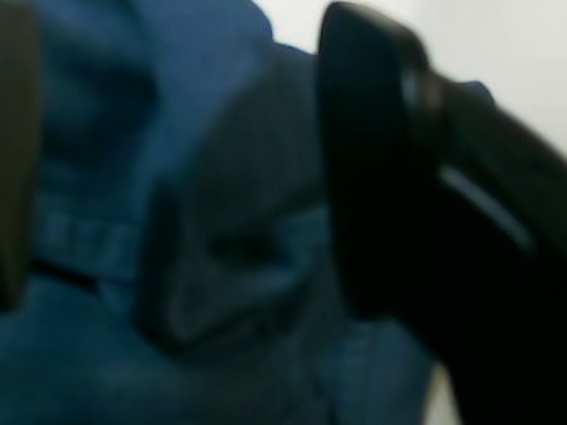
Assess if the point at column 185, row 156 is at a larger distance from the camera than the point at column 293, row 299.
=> Nope.
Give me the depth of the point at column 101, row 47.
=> ~0.160 m.
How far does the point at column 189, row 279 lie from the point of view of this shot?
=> ~0.175 m.
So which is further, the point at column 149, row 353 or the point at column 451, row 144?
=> The point at column 149, row 353.
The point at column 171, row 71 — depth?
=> ~0.158 m.
